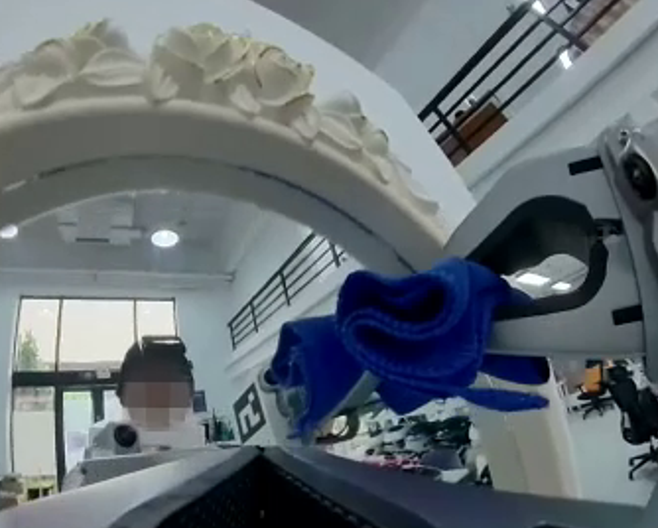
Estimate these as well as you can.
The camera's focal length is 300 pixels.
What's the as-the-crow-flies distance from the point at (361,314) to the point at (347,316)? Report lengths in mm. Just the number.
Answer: 6
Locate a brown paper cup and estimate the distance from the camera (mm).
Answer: No brown paper cup visible
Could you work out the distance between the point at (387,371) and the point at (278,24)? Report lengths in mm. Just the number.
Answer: 644
